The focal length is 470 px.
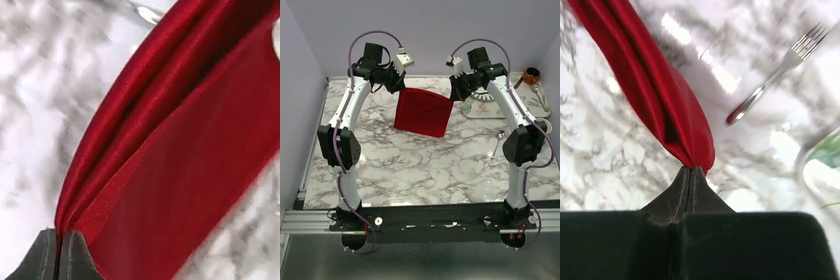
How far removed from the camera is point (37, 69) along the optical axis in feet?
1.25

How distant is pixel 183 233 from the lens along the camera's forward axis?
1.130ft

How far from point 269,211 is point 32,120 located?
0.20 m

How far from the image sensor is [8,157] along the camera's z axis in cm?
36.9

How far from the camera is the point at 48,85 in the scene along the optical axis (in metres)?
0.38

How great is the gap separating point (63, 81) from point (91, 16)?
0.06m

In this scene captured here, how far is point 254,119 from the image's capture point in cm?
36.0

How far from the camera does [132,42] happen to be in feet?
1.28

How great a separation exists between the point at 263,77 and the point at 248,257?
138mm

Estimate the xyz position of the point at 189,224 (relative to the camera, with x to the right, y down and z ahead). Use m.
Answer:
(0.036, 0.063, 0.345)

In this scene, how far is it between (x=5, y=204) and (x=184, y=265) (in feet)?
0.49

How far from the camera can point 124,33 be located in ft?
1.29

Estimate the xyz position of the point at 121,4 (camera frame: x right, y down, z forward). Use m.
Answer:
(-0.016, -0.112, 0.396)

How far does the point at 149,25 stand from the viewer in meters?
0.40

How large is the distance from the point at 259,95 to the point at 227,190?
7.4cm

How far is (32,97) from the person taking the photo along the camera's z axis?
0.38 m

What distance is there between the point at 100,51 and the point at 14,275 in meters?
0.31

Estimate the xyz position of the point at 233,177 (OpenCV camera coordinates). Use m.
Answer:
(0.070, 0.029, 0.361)
